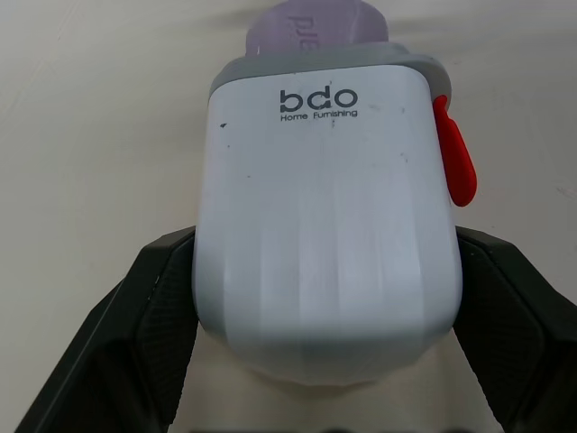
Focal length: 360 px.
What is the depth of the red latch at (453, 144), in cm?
10.6
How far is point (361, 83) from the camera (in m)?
0.090
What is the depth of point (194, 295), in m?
0.080
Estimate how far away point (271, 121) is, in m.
0.089
